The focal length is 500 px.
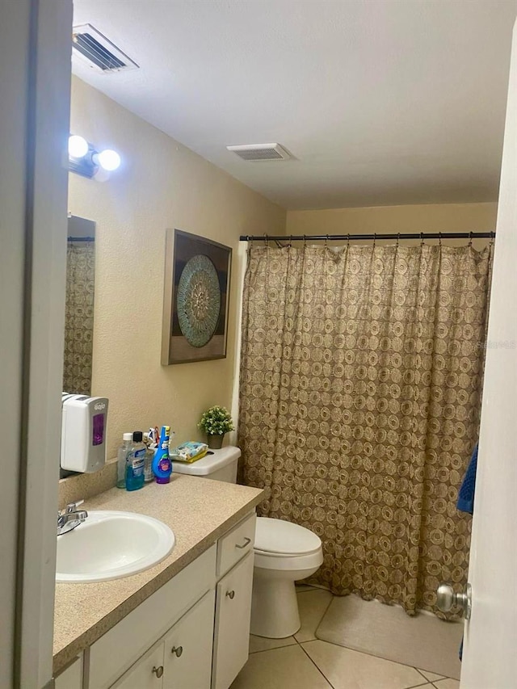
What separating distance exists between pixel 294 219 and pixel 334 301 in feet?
3.26

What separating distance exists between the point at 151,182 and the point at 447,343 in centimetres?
162

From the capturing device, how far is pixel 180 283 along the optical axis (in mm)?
2320

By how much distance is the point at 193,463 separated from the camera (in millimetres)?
2240

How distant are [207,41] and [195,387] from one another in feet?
5.19

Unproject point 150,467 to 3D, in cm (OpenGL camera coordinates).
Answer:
(-44, -50, -202)

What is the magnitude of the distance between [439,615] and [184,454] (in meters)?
1.58

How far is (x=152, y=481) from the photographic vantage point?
2008 mm

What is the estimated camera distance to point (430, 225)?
310 cm

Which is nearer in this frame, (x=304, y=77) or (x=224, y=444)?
(x=304, y=77)

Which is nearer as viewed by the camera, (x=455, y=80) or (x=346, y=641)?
(x=455, y=80)

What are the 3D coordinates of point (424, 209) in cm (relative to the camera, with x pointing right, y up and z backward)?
(103, 84, -310)

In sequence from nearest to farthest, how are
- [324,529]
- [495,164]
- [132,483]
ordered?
[132,483]
[495,164]
[324,529]

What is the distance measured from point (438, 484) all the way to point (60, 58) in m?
2.52

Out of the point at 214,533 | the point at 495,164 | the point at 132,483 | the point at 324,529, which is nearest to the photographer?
the point at 214,533

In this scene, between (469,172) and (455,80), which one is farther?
(469,172)

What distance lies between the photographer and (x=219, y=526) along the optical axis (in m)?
1.60

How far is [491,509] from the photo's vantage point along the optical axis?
763mm

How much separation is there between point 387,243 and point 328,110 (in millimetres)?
1417

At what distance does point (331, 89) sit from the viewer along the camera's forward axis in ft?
5.50

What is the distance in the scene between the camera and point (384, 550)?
8.68 feet

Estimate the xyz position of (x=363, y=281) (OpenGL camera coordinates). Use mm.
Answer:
(559, 337, -2656)

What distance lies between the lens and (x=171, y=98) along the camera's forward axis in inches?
71.1
